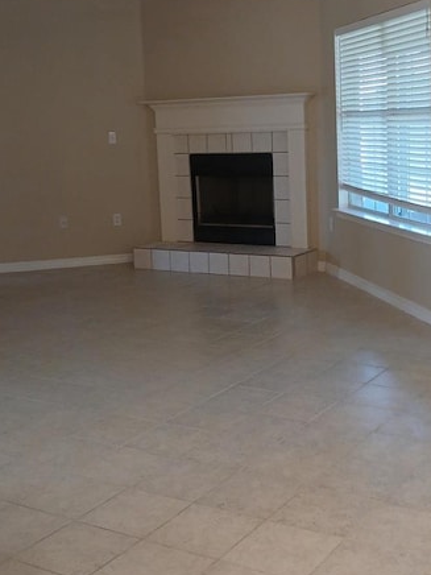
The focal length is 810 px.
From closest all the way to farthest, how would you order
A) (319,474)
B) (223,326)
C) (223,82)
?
(319,474)
(223,326)
(223,82)

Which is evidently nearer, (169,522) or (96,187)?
(169,522)

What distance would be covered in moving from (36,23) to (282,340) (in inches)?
163

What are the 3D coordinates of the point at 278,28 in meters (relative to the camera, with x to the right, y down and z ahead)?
(0.55, -2.26, 6.88)

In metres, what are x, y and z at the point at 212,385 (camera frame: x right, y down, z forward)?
(-0.01, 0.49, 4.11)

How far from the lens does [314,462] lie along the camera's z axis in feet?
10.4

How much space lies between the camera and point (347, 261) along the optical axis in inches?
254

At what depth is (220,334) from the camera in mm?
5072

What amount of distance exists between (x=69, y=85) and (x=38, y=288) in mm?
1964

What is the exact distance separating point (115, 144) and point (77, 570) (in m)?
5.52

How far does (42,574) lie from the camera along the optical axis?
253cm

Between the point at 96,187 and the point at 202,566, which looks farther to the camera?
the point at 96,187

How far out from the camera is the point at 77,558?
2608 millimetres

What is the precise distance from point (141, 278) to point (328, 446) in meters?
3.90

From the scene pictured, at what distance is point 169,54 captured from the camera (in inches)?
290

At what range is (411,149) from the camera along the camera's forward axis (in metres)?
5.21

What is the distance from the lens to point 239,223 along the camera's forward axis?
7.43 metres

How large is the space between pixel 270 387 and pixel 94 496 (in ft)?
4.20

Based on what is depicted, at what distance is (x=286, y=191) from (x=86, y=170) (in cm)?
193

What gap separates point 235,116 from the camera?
7.06 m

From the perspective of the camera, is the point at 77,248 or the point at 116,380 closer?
the point at 116,380

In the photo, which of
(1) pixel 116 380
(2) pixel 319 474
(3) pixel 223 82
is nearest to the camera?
(2) pixel 319 474

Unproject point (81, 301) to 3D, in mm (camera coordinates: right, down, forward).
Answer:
(-1019, 99, 6211)
